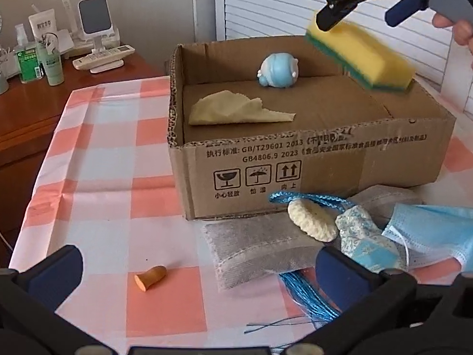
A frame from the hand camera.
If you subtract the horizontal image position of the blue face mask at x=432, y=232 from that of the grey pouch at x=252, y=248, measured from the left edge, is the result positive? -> no
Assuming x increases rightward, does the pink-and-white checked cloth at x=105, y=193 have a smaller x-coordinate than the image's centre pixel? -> yes
